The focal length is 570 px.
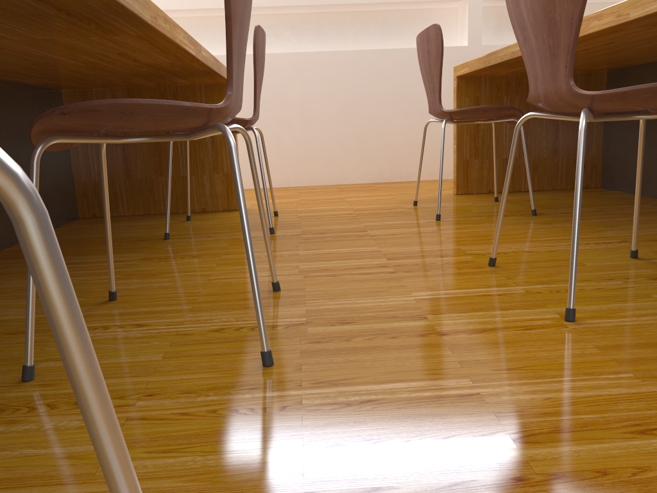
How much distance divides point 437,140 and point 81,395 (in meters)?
3.46

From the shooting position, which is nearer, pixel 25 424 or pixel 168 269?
pixel 25 424

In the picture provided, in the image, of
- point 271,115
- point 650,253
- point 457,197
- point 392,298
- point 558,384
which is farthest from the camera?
point 271,115

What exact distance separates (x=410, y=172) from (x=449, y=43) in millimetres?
872

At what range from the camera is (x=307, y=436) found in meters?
0.67

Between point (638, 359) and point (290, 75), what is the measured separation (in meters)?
2.89

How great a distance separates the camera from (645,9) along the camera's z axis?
4.01ft

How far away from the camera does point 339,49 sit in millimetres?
3584

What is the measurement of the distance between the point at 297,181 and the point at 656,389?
2.90 m

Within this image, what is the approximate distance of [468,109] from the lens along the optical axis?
2.03 m

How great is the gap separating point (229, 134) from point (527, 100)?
0.72 metres

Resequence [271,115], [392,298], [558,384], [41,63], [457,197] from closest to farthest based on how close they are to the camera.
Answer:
1. [558,384]
2. [392,298]
3. [41,63]
4. [457,197]
5. [271,115]

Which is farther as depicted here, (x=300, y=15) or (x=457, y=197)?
(x=300, y=15)

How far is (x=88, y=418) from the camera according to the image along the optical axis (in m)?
0.23

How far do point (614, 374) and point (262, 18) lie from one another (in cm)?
326

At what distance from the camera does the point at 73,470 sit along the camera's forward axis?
2.03 ft

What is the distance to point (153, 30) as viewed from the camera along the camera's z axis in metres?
1.14

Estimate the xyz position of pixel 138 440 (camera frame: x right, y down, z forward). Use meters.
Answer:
(-0.23, 0.23, 0.67)

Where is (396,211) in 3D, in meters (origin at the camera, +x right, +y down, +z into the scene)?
(0.28, -0.14, 2.34)

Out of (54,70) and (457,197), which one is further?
(457,197)

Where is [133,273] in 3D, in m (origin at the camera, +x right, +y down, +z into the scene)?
(-0.51, 0.07, 1.49)

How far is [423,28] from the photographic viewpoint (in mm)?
3586

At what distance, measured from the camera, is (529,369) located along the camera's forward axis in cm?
82
